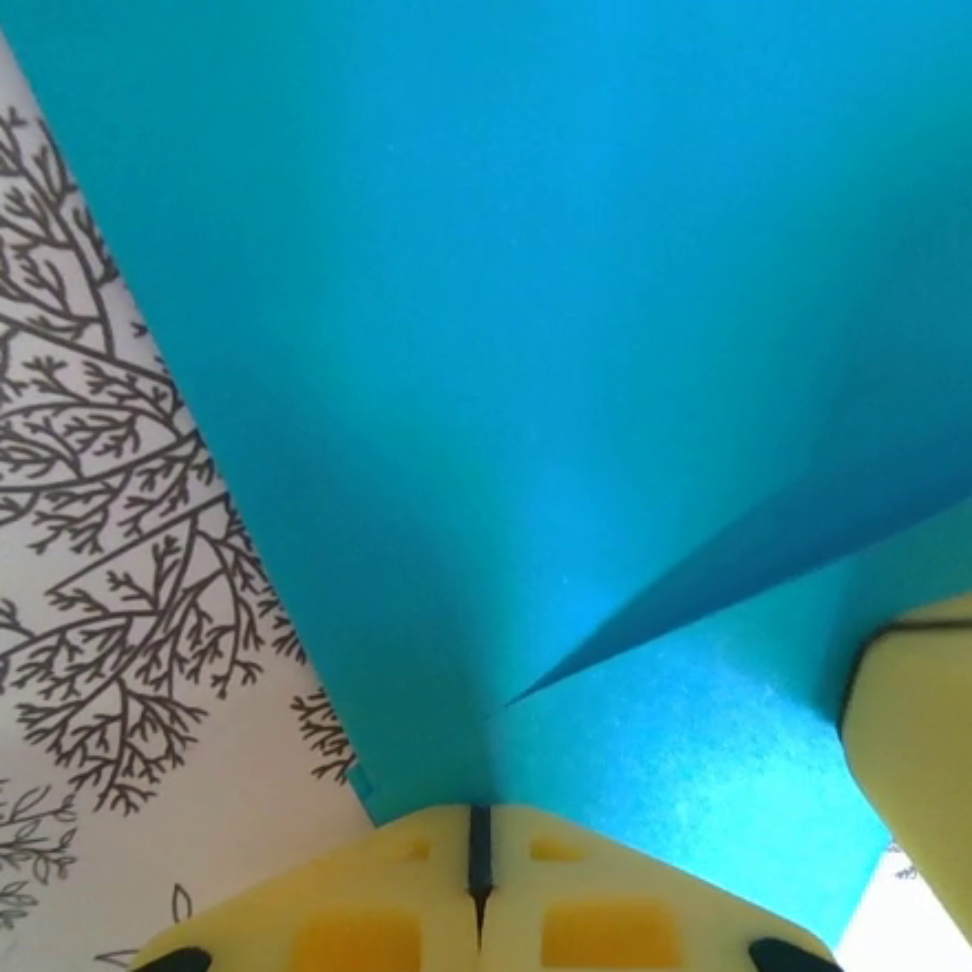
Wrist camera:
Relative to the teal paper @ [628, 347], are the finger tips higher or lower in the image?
lower

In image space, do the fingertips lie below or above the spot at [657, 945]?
above

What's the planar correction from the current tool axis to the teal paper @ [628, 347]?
right: 1.4 centimeters; up: 5.2 centimeters

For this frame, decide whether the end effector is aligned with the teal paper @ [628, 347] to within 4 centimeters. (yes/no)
no

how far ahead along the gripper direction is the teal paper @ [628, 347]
about 1.3 centimeters

